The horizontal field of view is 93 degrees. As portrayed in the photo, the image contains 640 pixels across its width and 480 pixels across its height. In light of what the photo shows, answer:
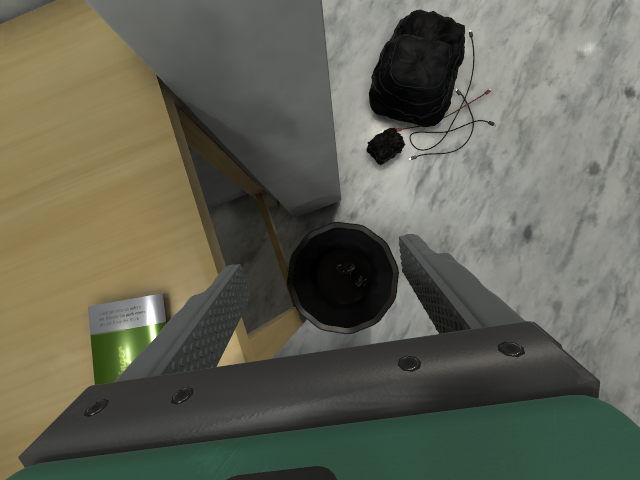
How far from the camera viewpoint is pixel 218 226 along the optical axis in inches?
41.93

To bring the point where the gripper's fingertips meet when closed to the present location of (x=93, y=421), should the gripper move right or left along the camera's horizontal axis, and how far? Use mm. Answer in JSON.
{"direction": "left", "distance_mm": 50}

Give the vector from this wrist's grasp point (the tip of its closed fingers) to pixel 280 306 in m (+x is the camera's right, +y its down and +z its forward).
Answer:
(-0.133, 0.204, 0.830)

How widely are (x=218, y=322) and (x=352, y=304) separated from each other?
854 mm

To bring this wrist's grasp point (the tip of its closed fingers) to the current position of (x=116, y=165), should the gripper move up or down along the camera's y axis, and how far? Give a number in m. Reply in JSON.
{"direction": "up", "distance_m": 0.089}

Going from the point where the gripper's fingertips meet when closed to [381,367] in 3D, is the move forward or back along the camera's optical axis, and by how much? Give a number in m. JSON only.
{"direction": "back", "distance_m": 0.120}

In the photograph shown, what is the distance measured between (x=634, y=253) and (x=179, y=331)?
130.1 centimetres

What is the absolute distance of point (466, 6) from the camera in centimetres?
106.8

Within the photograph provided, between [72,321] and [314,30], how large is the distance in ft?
1.19

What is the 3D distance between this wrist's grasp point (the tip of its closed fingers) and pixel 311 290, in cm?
71.4

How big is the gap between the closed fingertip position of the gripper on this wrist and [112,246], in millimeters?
221

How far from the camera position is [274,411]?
59 millimetres

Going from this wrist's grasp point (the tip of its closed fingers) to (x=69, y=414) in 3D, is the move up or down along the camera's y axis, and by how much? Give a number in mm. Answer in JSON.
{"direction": "down", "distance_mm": 23}

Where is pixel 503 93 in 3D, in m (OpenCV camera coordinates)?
(0.615, -0.491, 1.023)

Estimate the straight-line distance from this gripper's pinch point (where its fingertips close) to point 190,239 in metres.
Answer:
0.15

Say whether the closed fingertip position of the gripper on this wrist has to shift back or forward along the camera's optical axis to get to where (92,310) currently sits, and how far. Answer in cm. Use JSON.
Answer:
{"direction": "forward", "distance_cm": 8.5}

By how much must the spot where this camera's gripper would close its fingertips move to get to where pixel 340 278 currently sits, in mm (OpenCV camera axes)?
(66, 109, 817)

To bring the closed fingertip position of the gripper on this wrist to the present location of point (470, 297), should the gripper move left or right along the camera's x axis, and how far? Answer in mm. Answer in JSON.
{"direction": "right", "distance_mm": 49}

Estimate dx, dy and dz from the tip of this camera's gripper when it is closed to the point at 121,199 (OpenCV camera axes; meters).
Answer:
(-0.190, -0.056, 0.106)

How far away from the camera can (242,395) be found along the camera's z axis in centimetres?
6.5
